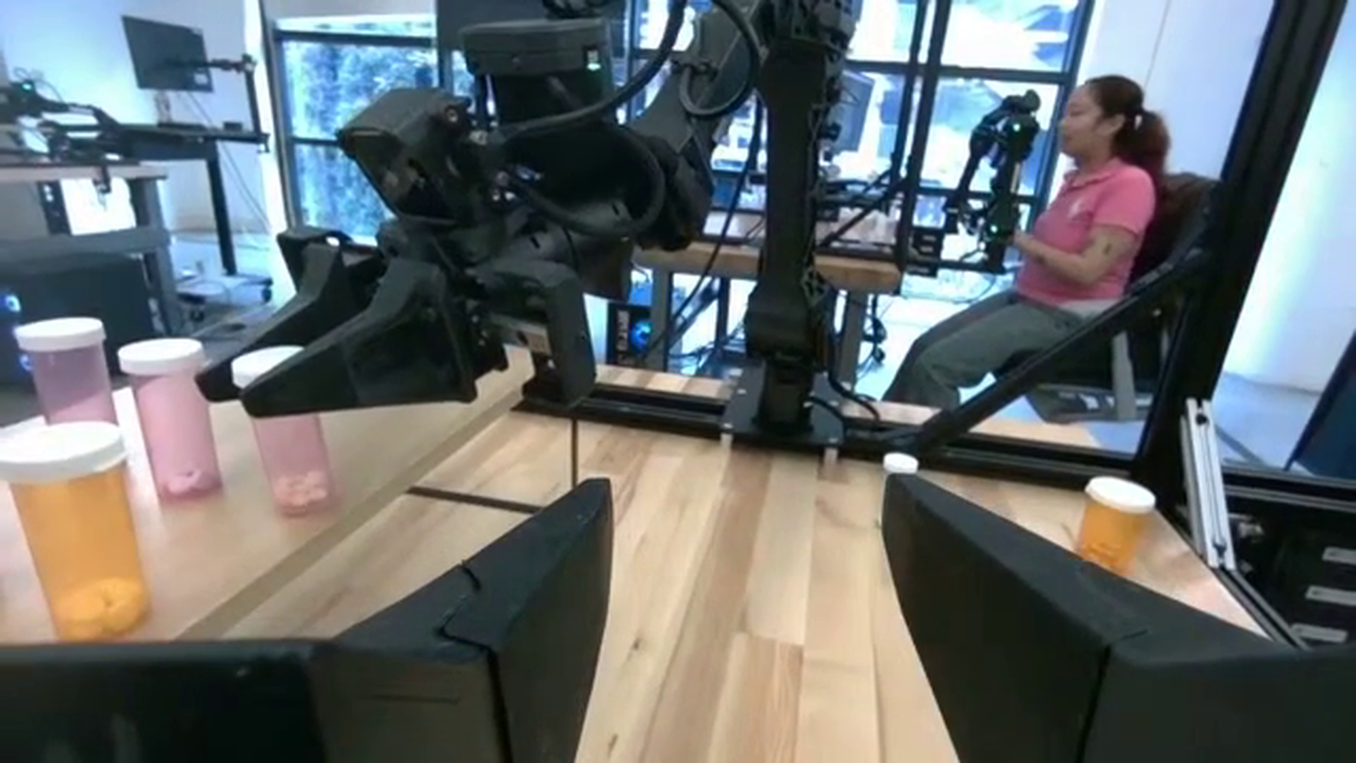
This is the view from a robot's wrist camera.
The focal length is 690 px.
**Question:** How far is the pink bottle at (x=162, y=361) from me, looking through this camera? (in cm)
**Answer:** 26.2cm

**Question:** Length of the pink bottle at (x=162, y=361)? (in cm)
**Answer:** 6.5cm

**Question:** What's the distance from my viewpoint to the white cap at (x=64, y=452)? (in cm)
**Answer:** 18.7cm

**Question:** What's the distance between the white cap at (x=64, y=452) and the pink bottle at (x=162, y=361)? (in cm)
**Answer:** 8.6cm

